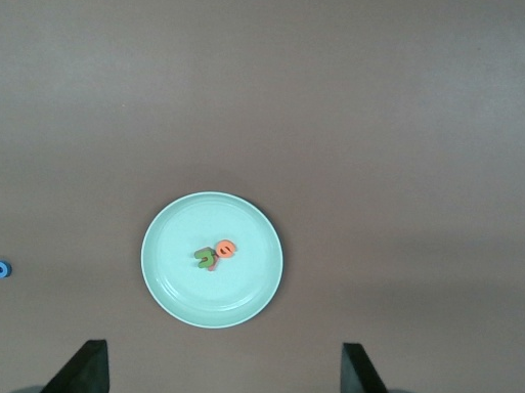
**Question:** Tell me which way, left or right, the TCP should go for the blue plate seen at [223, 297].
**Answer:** Left.

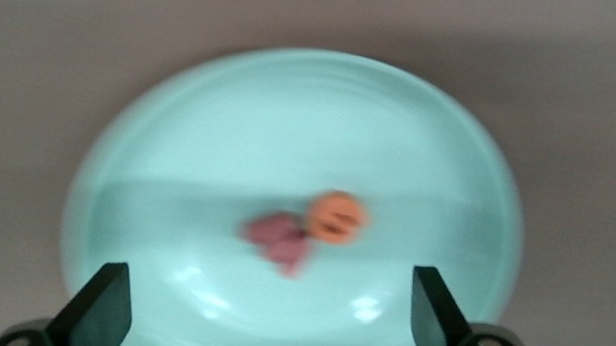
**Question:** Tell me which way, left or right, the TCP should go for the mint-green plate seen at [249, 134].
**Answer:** Left.

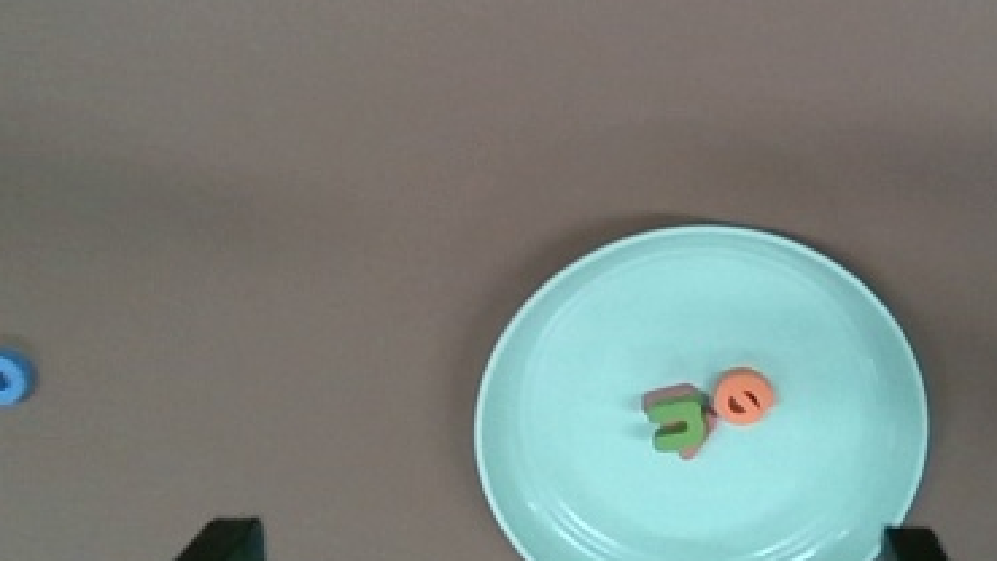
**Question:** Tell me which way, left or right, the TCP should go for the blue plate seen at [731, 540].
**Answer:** Right.

